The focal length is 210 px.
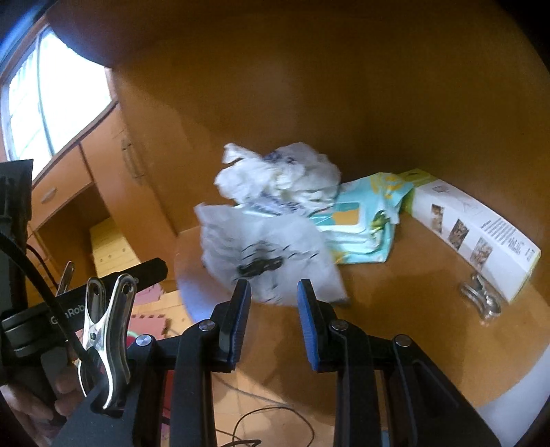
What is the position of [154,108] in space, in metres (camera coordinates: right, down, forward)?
(-0.174, -0.177, 0.231)

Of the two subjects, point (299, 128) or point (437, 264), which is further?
point (299, 128)

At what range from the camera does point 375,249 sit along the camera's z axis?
18.3cm

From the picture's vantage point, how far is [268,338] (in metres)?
0.154

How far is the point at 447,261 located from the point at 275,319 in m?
0.176

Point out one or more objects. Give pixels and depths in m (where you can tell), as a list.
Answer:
- teal wrapper (361, 220): 0.212 m
- crumpled white paper wad (278, 175): 0.230 m
- curved wooden shelf (395, 296): 0.153 m
- black cable (247, 442)
- flat grey-white printed bag (265, 254)
- white carton (481, 234)

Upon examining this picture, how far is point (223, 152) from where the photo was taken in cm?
29.0

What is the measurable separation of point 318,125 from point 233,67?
0.156 metres

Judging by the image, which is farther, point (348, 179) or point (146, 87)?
point (348, 179)

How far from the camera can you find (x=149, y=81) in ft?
0.676

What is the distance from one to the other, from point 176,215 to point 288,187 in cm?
20.5

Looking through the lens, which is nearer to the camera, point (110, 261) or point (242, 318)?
point (242, 318)

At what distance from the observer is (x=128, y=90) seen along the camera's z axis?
20.3cm

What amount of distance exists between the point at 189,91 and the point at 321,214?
0.247 m

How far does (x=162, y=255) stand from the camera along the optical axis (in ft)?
2.315

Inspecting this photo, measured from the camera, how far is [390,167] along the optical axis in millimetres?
305

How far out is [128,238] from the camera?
689 mm

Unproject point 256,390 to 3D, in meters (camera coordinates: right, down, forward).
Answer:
(-0.052, 0.449, 0.474)
